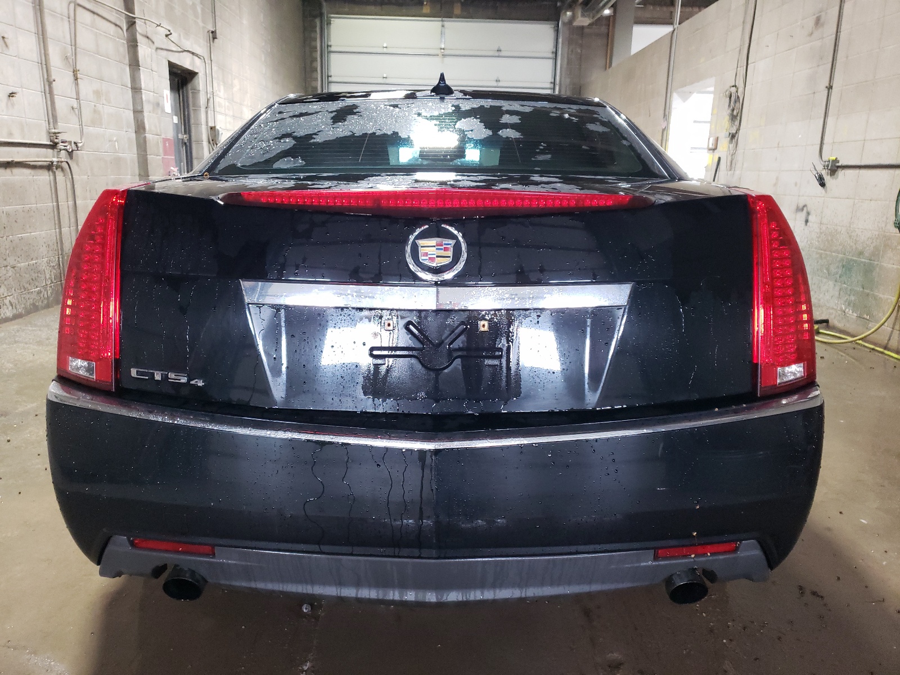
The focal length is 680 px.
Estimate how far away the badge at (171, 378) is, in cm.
136.5
